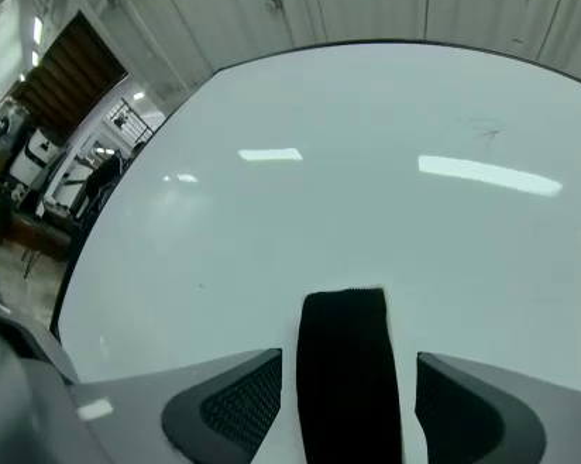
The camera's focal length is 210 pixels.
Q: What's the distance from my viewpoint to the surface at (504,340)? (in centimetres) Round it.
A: 8 centimetres
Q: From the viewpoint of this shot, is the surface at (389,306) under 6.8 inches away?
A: Yep
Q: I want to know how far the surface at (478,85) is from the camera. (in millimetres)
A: 176 millimetres
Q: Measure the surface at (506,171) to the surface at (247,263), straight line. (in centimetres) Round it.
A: 24 centimetres
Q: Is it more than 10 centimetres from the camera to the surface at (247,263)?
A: Yep
